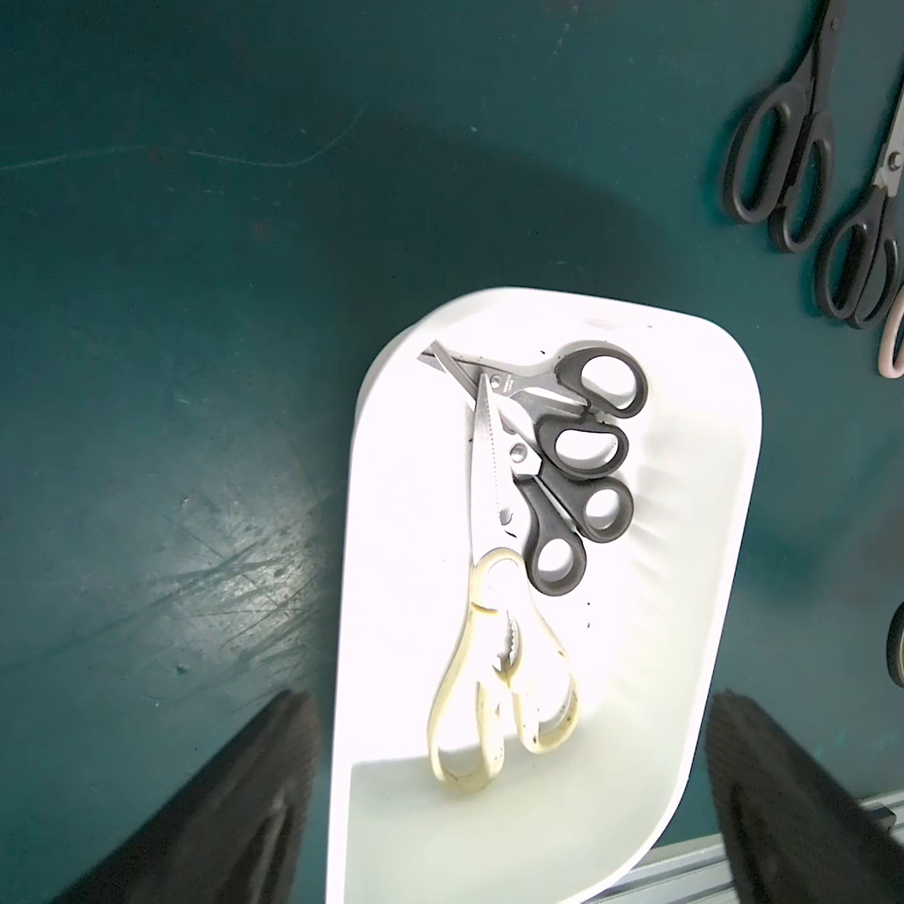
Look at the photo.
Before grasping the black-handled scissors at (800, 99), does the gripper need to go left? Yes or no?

No

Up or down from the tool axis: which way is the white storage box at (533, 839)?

down

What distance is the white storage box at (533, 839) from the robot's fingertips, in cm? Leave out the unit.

20.5

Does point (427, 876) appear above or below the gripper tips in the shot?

Below

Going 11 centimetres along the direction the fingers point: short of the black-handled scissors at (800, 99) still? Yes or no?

Yes

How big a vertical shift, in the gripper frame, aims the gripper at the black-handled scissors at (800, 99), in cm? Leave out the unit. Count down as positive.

-11.6

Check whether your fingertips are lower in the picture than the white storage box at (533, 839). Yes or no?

No

